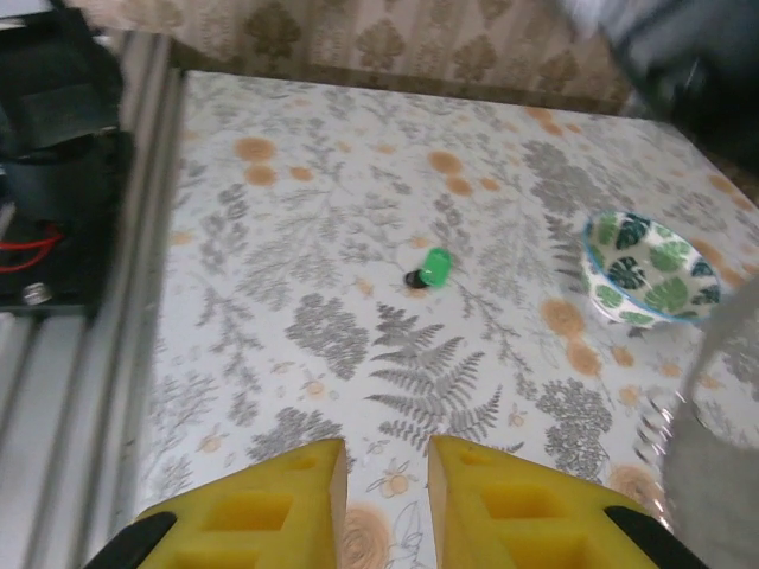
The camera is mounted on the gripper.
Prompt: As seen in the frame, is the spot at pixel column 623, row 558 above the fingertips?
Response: No.

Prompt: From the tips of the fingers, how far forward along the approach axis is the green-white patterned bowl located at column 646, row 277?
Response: The green-white patterned bowl located at column 646, row 277: 324 mm.

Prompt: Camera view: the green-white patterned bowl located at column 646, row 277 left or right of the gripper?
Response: Easy: right.

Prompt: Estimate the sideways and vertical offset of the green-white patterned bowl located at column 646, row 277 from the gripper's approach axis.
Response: Move 250 mm right and 106 mm down.

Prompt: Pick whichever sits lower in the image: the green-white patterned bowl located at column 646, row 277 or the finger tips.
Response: The finger tips are lower in the image.

